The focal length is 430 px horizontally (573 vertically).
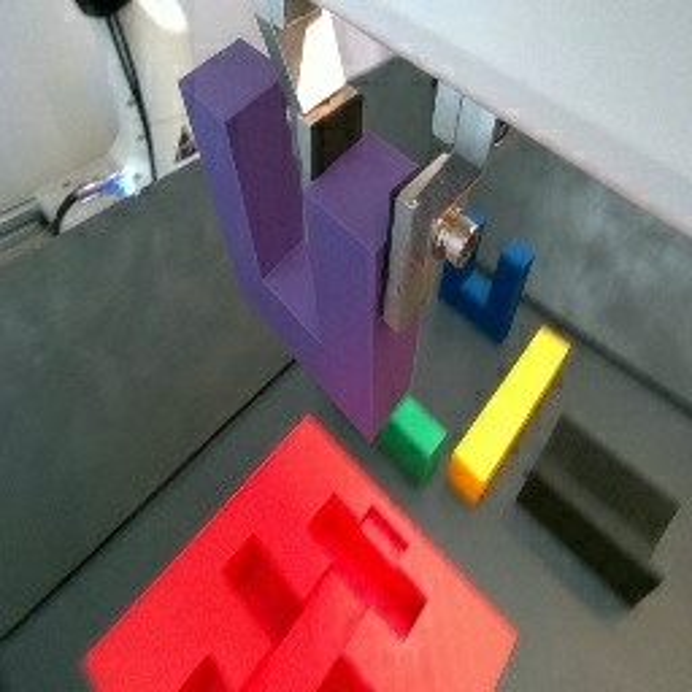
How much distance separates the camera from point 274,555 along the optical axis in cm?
35.0

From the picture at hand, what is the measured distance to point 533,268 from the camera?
60.7 centimetres

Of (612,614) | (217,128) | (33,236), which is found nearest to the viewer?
(217,128)

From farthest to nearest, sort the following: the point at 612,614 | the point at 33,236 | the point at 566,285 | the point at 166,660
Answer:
1. the point at 33,236
2. the point at 566,285
3. the point at 612,614
4. the point at 166,660

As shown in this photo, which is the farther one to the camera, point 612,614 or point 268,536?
point 612,614

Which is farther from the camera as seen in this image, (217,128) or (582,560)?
(582,560)

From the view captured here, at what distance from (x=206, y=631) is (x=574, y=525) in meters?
0.336

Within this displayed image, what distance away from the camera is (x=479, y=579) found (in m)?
0.399

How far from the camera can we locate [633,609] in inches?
15.27

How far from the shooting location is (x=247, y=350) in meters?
0.493

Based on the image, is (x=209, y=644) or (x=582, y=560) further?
(x=582, y=560)

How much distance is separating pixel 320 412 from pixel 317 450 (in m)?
0.093

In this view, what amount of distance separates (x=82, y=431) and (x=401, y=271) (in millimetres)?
383

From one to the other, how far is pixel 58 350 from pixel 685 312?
0.698 meters

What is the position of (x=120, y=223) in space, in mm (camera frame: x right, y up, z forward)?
(-216, 94, 417)

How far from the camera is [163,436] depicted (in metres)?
0.436

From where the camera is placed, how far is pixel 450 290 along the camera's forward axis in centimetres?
58.5

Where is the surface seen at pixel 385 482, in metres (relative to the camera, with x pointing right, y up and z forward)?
(0.050, -0.106, 0.450)

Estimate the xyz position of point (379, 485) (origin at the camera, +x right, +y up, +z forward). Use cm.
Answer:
(4.4, -10.8, 44.8)

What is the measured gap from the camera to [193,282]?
45.9 centimetres

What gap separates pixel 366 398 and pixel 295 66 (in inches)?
3.91

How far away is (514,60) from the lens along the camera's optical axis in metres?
0.067

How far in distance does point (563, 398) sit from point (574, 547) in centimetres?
15.3
